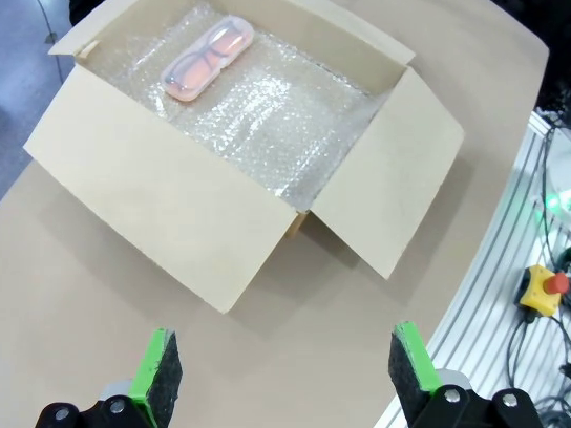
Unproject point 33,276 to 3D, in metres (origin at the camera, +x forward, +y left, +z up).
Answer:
(0.426, 0.337, -0.080)

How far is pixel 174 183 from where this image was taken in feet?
1.281

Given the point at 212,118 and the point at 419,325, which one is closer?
the point at 419,325

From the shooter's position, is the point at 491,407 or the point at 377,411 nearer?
the point at 491,407

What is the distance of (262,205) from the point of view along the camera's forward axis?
384mm

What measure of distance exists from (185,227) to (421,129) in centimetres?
30.4

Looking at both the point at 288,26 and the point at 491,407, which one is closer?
the point at 491,407

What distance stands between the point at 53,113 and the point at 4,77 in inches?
64.38

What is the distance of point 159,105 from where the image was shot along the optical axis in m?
0.510

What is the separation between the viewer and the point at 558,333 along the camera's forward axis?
640 mm

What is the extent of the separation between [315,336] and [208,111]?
1.094 ft

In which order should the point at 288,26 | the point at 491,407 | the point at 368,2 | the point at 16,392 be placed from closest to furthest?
the point at 491,407 → the point at 16,392 → the point at 288,26 → the point at 368,2

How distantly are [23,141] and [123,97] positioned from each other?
1.377 metres

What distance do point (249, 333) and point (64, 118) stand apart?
35.1cm

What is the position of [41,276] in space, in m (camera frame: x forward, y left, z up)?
(0.427, 0.323, -0.080)

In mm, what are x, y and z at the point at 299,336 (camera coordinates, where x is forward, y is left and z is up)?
(447, -18, -148)

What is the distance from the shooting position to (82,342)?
41.2cm

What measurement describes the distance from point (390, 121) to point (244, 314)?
11.39 inches

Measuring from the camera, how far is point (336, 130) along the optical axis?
1.722 ft

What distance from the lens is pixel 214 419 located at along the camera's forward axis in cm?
40.6

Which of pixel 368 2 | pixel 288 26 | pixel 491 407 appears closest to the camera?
pixel 491 407

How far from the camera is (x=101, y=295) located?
432 mm

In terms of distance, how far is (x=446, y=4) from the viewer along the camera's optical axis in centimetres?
65.9
